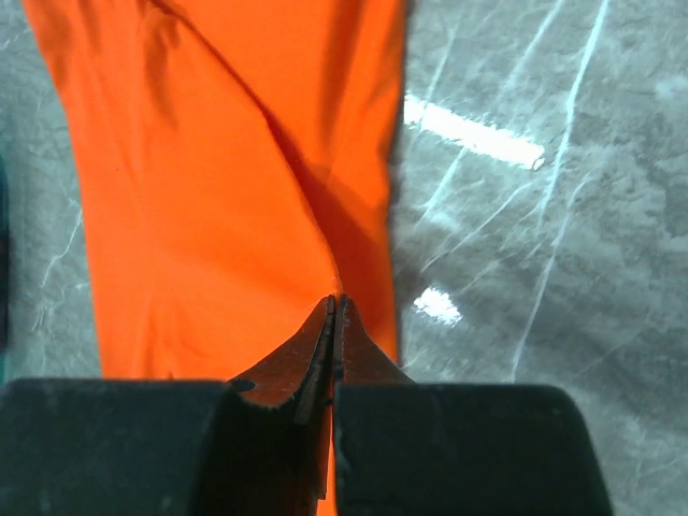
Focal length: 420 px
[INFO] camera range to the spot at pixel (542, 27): 14 cm
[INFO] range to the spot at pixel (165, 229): 24 cm
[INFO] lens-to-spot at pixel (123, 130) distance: 25 cm
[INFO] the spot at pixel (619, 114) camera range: 14 cm
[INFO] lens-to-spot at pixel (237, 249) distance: 22 cm
